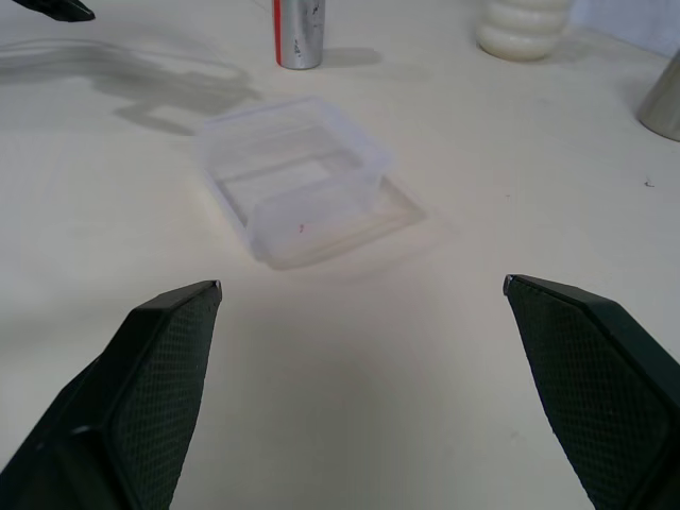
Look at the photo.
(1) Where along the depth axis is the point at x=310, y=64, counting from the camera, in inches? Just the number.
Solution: 18.3
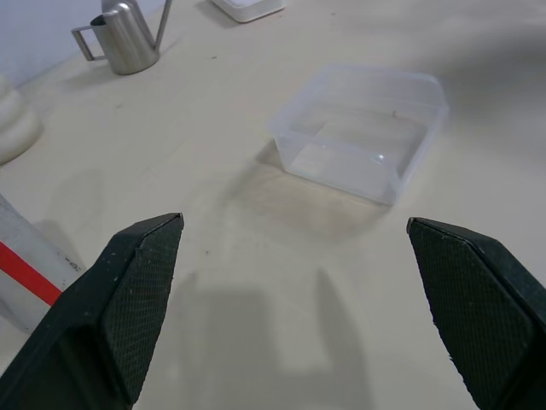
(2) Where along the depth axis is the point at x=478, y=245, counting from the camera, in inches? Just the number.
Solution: 2.9
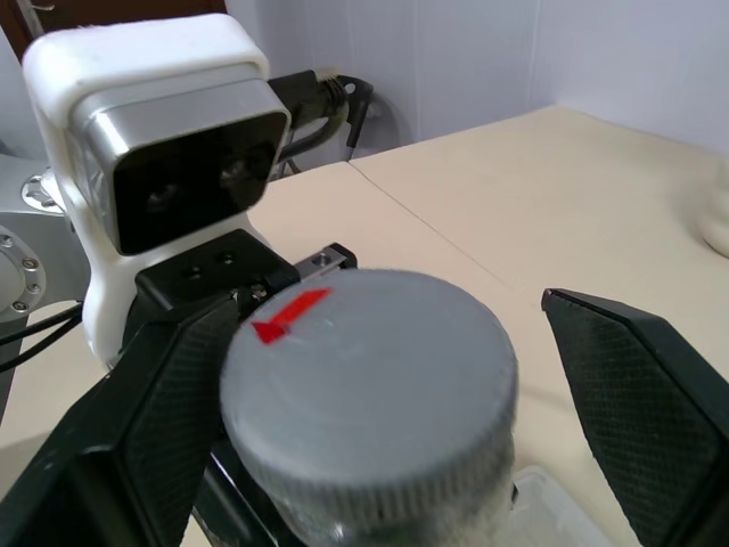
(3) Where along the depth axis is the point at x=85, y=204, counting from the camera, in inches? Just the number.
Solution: 4.4
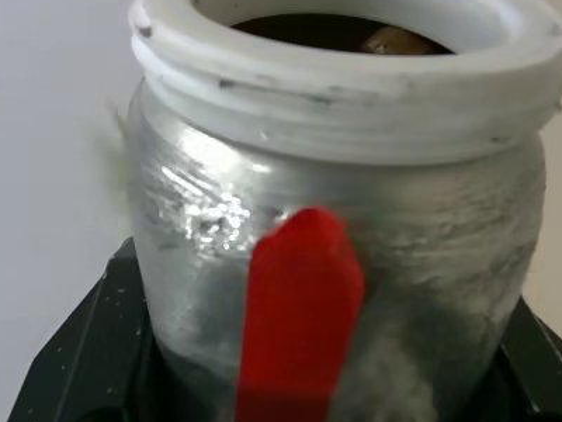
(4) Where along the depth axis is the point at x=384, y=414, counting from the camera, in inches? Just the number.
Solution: 2.4
